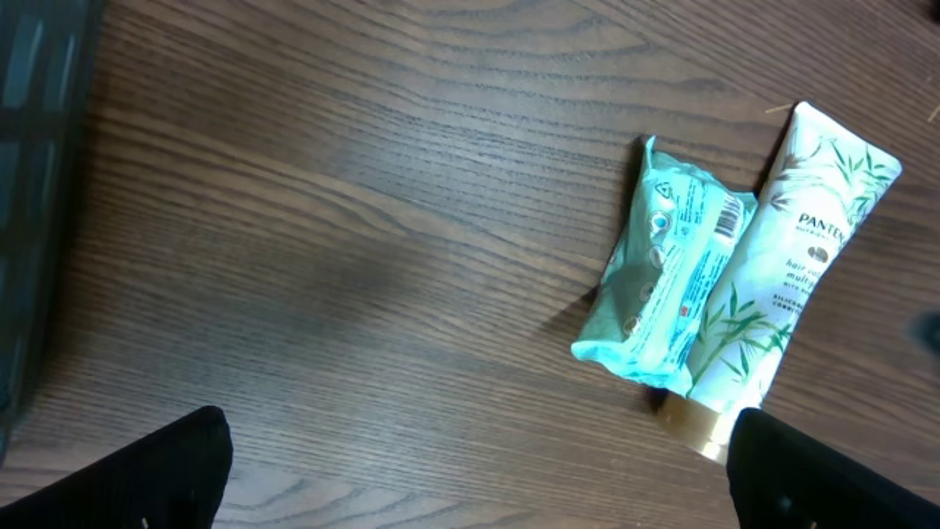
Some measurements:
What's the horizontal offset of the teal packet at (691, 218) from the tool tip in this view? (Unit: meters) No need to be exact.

0.11 m to the right, approximately.

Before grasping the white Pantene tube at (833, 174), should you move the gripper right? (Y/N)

Y

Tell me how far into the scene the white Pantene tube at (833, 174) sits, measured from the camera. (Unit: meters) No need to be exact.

It's 0.28 m away.

